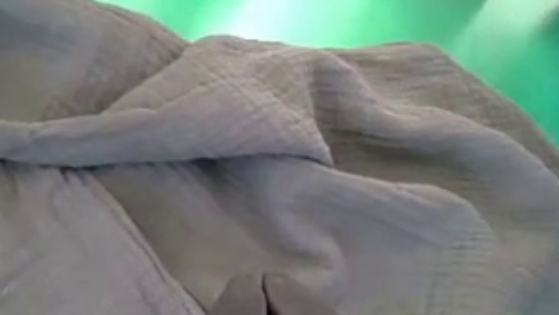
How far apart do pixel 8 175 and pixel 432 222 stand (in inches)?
7.29

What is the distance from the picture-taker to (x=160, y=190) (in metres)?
0.257

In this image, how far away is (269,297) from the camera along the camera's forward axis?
93mm

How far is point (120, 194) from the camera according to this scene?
25.3 cm

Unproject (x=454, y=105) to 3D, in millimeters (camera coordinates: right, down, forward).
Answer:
(92, -27, 345)

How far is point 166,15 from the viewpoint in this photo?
1.105 feet

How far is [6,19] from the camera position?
0.264 meters

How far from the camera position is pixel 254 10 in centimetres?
36.2

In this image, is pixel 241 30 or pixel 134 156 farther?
pixel 241 30

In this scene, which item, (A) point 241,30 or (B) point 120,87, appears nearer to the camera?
(B) point 120,87

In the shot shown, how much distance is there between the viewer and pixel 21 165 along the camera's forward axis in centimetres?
24.3

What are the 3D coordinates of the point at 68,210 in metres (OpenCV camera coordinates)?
(-0.086, 0.022, 0.240)

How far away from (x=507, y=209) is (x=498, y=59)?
131 mm

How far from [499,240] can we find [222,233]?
0.136m

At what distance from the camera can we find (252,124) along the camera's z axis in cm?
25.6

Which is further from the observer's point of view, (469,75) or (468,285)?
(469,75)

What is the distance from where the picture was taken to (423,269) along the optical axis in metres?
0.284

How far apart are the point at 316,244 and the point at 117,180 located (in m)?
0.089

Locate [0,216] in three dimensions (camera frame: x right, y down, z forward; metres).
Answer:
(-0.110, 0.023, 0.228)

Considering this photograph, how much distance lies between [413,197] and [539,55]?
197 millimetres

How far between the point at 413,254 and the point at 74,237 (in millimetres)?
150
